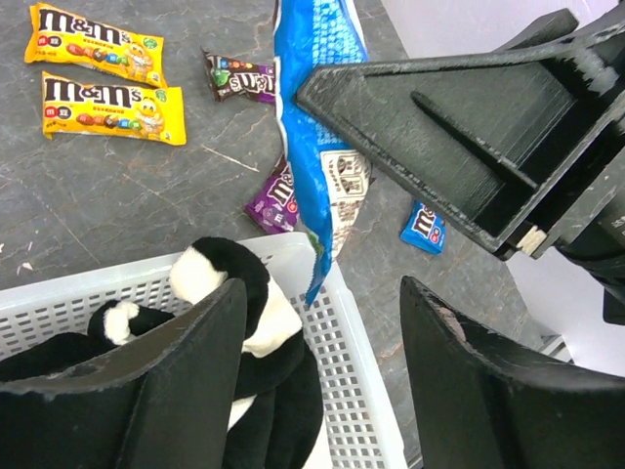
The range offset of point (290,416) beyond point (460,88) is 215 mm.
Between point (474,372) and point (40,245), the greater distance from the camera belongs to point (40,245).
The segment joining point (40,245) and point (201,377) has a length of 341 mm.
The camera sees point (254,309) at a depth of 324 mm.
